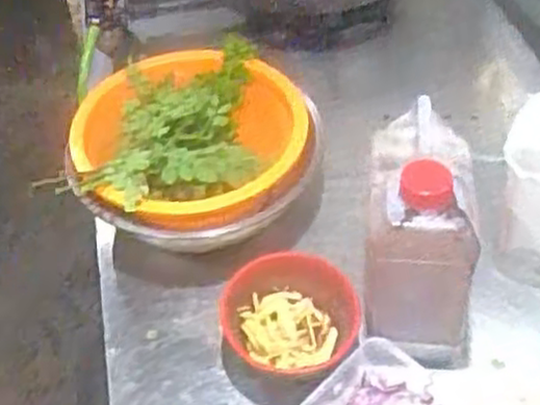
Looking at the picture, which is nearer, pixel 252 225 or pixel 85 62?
pixel 252 225

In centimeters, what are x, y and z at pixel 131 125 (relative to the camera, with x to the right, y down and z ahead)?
(-16.8, -9.3, 92.4)

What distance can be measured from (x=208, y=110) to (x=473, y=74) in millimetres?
426

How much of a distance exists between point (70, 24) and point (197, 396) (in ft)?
3.38

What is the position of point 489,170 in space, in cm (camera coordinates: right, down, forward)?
(26.7, -4.0, 95.6)

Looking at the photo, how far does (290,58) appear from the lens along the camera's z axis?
42.00 inches

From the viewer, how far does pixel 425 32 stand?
1103 millimetres

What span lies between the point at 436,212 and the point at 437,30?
58.4cm

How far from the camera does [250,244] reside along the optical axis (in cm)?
83.9

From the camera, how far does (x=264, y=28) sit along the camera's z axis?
1.05m

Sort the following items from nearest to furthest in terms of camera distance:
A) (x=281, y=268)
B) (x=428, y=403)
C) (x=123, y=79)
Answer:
(x=428, y=403), (x=281, y=268), (x=123, y=79)

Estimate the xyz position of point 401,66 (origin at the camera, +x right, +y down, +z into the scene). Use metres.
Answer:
(0.188, -0.196, 1.102)

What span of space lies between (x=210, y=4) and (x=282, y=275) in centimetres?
46.0

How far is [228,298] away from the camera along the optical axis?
2.491ft

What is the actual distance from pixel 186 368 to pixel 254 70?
1.172 ft

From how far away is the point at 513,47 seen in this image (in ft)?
3.64

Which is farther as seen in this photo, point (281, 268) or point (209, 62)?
point (209, 62)

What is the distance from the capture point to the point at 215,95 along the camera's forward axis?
91.3cm

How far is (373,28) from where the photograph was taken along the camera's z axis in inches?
42.83

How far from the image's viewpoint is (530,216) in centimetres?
71.6

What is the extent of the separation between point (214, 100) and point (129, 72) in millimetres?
108

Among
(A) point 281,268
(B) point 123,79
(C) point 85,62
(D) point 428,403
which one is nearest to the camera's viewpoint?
(D) point 428,403

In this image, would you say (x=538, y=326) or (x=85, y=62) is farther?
(x=85, y=62)
